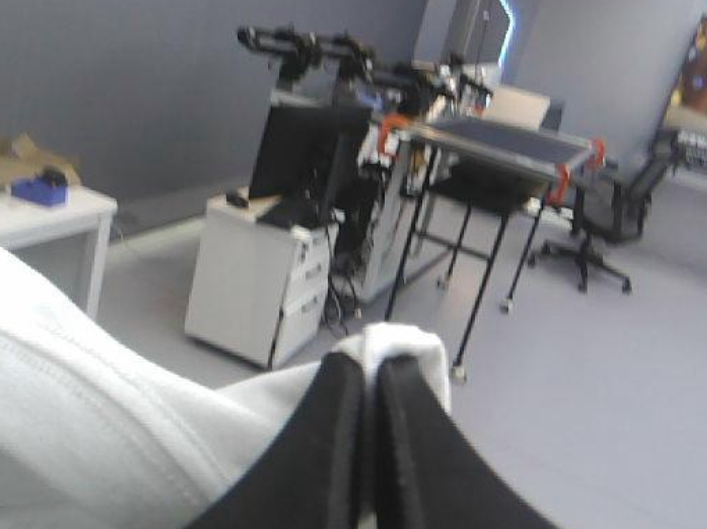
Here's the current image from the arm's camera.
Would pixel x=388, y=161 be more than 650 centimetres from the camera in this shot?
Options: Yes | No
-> No
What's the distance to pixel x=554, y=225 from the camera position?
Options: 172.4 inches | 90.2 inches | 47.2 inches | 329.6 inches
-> 172.4 inches
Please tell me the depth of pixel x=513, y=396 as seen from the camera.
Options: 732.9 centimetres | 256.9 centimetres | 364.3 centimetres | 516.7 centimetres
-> 256.9 centimetres
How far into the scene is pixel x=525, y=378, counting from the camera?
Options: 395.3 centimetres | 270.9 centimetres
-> 270.9 centimetres
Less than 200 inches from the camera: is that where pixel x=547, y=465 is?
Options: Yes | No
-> Yes
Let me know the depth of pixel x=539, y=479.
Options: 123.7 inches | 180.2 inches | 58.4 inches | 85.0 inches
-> 85.0 inches
